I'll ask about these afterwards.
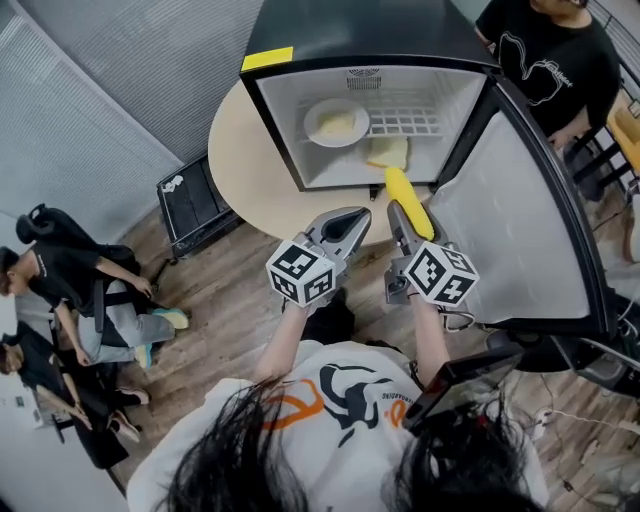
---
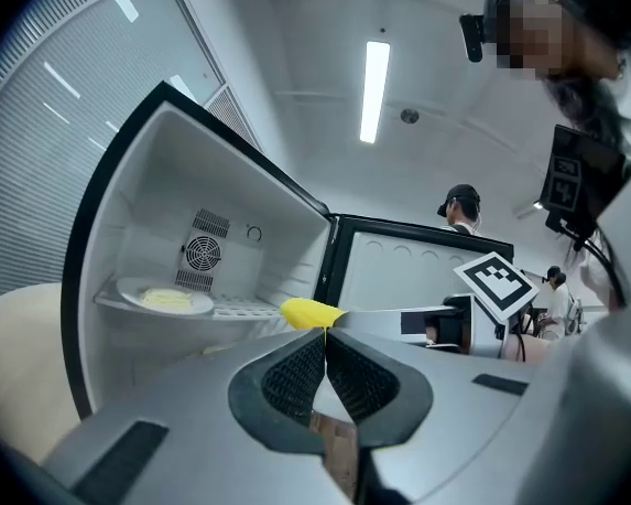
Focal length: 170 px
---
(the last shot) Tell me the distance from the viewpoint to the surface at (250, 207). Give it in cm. The camera is 38.3cm from the surface at (250, 207).
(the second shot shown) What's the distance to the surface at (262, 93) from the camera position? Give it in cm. It's about 142.0cm away.
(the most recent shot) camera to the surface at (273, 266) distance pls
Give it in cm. Close to 45.7cm.
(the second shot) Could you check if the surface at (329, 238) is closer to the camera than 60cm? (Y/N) Y.
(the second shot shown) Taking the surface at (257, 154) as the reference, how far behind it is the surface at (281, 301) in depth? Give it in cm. I'd say 19.1cm.
